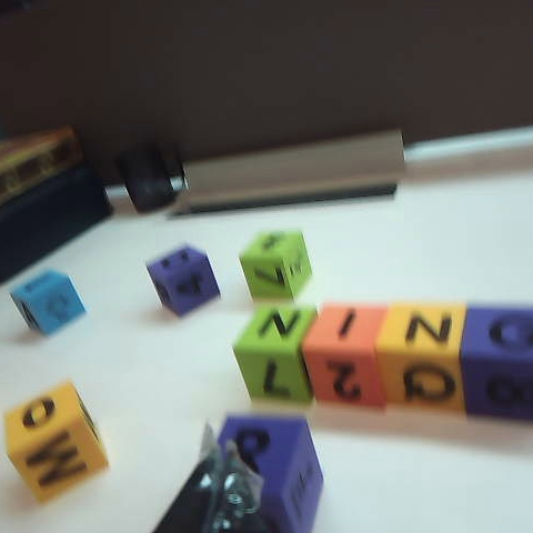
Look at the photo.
Can you tell me the distance from the gripper's fingers to the yellow cube seen at 56,450?
Answer: About 29.8 centimeters from the yellow cube seen at 56,450.
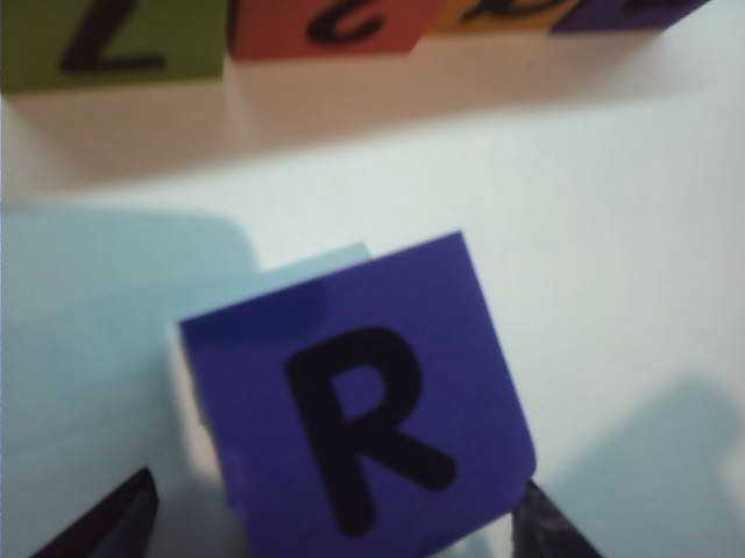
Can you tell me the distance from the gripper's fingers to the yellow block seen at 474,18?
Answer: About 13.2 centimeters from the yellow block seen at 474,18.
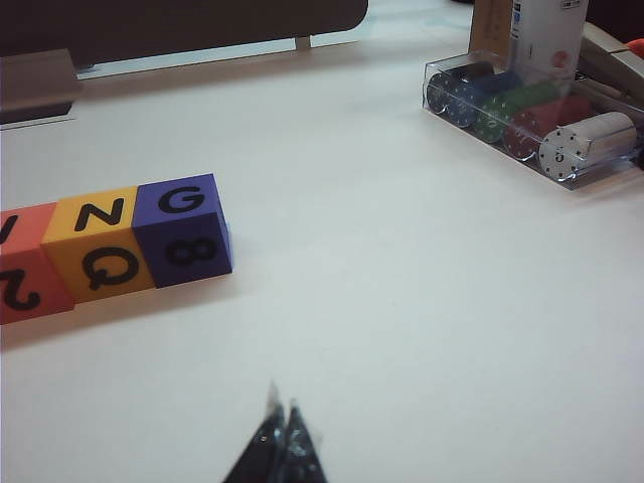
Can you tell me the distance from the gripper's fingers to the orange block seen at 34,292?
Answer: About 25.4 centimeters from the orange block seen at 34,292.
